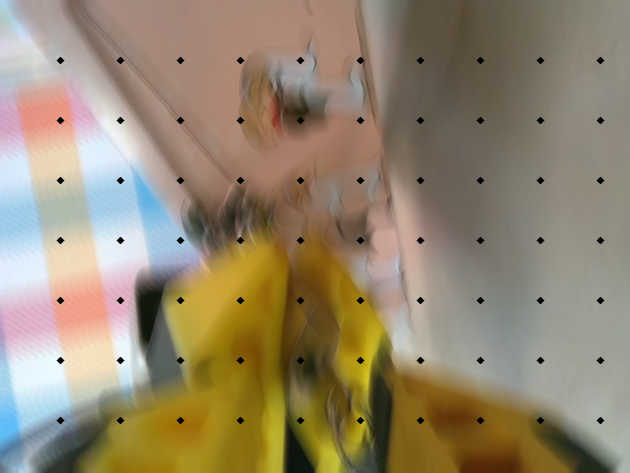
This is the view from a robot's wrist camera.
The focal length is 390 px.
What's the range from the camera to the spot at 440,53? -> Roughly 19.3 centimetres.
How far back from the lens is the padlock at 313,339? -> Roughly 9.2 centimetres.
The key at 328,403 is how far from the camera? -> Roughly 9.7 centimetres.
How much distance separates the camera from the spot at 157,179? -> Roughly 14.0 centimetres.
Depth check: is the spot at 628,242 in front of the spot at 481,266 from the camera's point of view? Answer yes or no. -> Yes.
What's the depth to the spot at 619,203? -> Roughly 11.0 centimetres.
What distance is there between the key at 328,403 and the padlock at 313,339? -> Roughly 1.8 centimetres.
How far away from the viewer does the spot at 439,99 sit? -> Roughly 20.5 centimetres.
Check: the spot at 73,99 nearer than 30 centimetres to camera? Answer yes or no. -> No.
